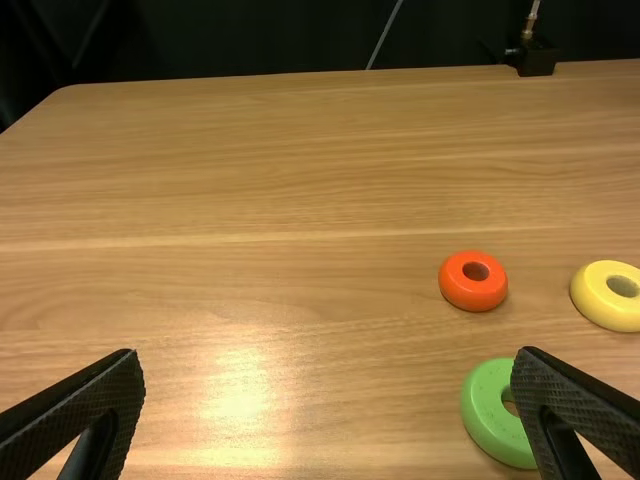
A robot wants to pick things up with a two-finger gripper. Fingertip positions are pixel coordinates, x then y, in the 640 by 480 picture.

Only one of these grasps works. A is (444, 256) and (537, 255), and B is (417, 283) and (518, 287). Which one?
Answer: B

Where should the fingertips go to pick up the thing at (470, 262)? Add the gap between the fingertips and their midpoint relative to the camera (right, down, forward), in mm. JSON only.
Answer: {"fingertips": [[422, 273], [521, 305]], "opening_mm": 65, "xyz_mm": [98, 34, 260]}

